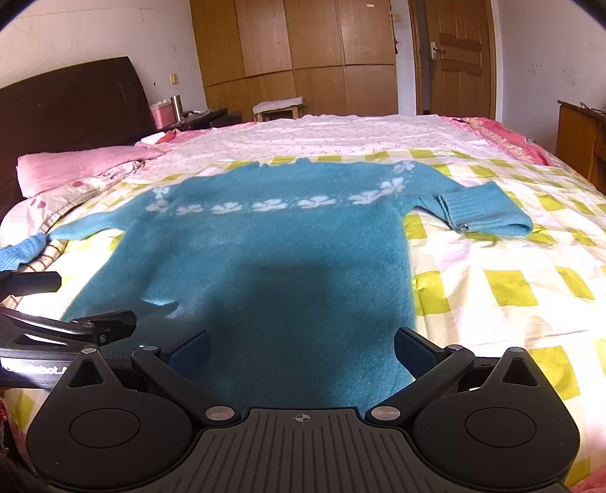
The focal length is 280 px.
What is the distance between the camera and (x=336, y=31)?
5.314ft

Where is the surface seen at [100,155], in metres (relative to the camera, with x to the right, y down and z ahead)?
(-0.793, -0.421, 0.838)

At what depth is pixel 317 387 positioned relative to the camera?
0.610 feet

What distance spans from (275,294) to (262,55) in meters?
2.327

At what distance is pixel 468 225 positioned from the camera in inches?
11.98

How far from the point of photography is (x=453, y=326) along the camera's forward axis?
0.212 metres

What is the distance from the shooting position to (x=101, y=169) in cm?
78.7

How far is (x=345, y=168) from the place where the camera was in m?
0.467

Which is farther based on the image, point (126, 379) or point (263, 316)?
point (263, 316)

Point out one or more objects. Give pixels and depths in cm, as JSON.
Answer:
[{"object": "pink pillow", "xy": [83, 165], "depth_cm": 76.5}]

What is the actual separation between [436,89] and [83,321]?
111.06 inches

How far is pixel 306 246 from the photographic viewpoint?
0.316 metres

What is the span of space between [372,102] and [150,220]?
2123 millimetres

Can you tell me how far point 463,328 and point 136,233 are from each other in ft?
1.456

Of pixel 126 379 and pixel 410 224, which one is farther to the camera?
pixel 410 224

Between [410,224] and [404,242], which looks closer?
[404,242]

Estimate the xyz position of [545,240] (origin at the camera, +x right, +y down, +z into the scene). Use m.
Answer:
(0.340, -0.032, 0.289)

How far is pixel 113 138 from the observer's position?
109.1cm
